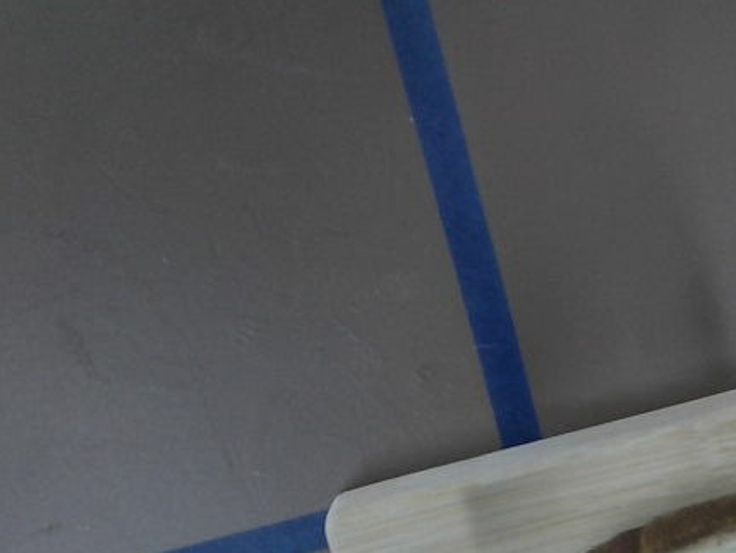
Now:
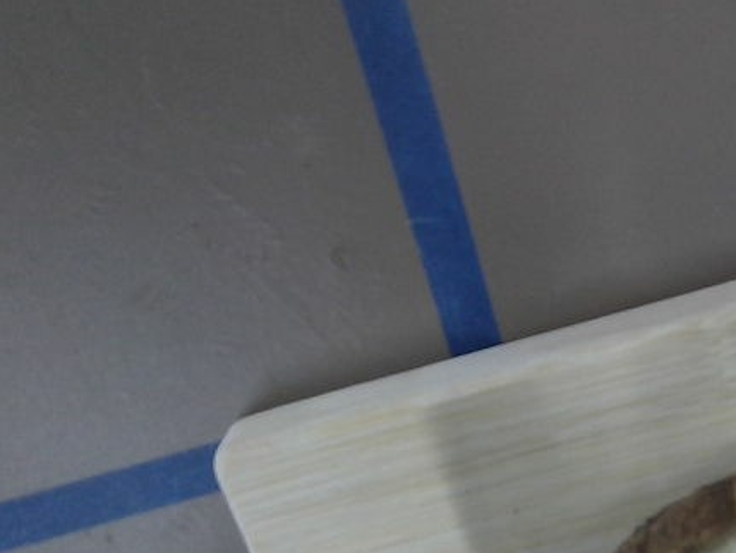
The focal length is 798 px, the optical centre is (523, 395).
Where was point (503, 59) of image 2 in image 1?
[547, 235]
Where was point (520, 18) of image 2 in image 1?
[560, 207]
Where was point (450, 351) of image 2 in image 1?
[502, 443]
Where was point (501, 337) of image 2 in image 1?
[541, 433]
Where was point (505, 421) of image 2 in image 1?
[544, 497]
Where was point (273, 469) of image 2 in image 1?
[369, 530]
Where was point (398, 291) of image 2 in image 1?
[465, 398]
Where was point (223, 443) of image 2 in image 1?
[331, 511]
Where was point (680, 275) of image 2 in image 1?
[678, 389]
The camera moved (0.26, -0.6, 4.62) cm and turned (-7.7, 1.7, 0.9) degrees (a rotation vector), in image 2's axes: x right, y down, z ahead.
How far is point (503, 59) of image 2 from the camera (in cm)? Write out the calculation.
Match in image 1: (547, 235)
Lens distortion: small
Without the rotation = (547, 235) rotated by (7.7, -1.7, -0.9) degrees = (520, 120)
Parallax in y = 120 - 59 = 61 px
Pixels from centre = 120 - 395 = -275 px
Depth = (focal length × move down - pixels from centre × move ahead) / parallax = (798 × (-0.6) - (-275) × 4.62) / 61 = (-478.8 - (-1270.5)) / 61 = 791.7 / 61 = 13.0 cm
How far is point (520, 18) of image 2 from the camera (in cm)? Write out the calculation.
Match in image 1: (560, 207)
Lens distortion: small
Without the rotation = (560, 207) rotated by (7.7, -1.7, -0.9) degrees = (533, 89)
Parallax in y = 89 - 18 = 71 px
Pixels from centre = 89 - 395 = -306 px
Depth = (focal length × move down - pixels from centre × move ahead) / parallax = (798 × (-0.6) - (-306) × 4.62) / 71 = (-478.8 - (-1413.72)) / 71 = 934.92 / 71 = 13.2 cm
